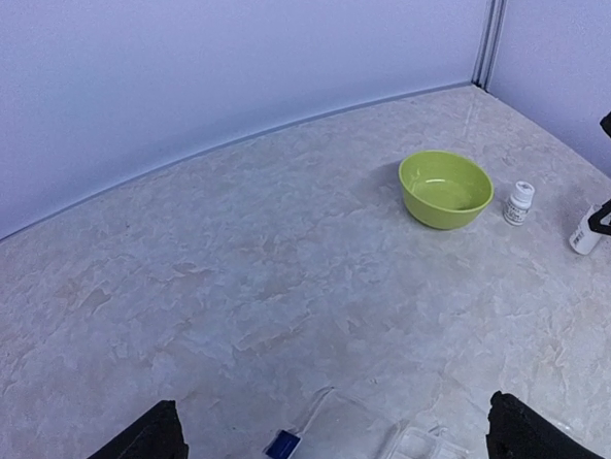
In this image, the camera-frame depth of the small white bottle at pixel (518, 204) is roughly 0.401 meters.
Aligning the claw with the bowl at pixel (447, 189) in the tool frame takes 0.148 meters to the right and 0.047 meters down.
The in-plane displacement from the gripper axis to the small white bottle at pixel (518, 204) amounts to 0.228 meters to the right and 0.048 meters down.
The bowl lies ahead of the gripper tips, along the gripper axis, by 0.363 meters.
